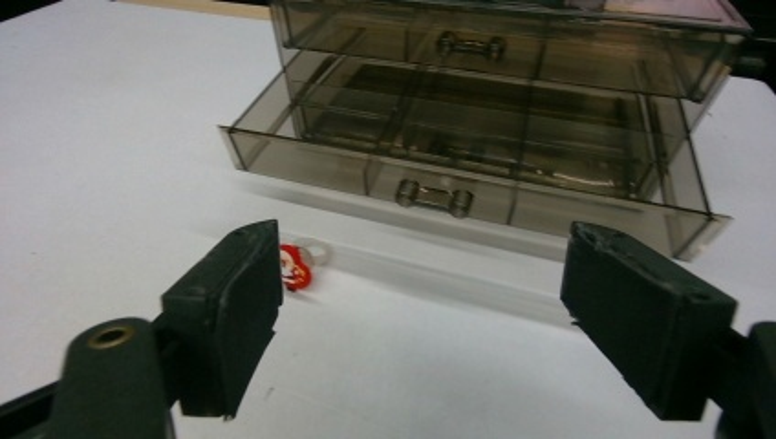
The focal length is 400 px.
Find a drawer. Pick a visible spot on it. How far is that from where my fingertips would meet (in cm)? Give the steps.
Where the fingertips would meet: at (418, 242), depth ≈ 11.2 cm
Drawer: at (421, 145), depth ≈ 25.0 cm
Ahead = object depth - fingertip depth = 25.0 - 11.2 = 13.8 cm
Right of the fingertips ≈ 1.3 cm
Down from the fingertips ≈ -5.3 cm
Distance = √(ahead² + right² + down²) = √(13.8² + 1.3² + (-5.3)²) = 14.8 cm
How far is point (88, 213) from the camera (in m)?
0.24
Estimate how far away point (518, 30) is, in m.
0.19
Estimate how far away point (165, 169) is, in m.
0.27
